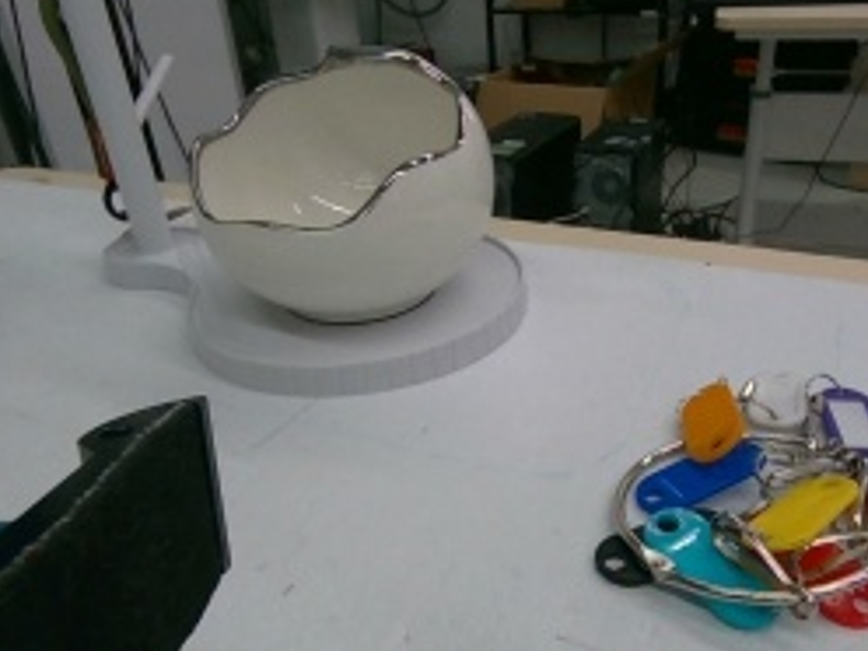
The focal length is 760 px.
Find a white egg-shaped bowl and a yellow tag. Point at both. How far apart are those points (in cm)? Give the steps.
White egg-shaped bowl: pixel (344, 180), depth ~ 38.7 cm
Yellow tag: pixel (817, 502), depth ~ 22.9 cm
Gap across the image ~ 22.5 cm
Depth gap = 38.7 - 22.9 = 15.8 cm
Straight-line distance = sqrt(gap across the image**2 + depth gap**2) = sqrt(22.5**2 + 15.8**2) = 27.5 cm
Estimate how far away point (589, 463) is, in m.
0.28
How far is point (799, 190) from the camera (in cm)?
234.2
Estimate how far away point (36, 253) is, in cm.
47.9
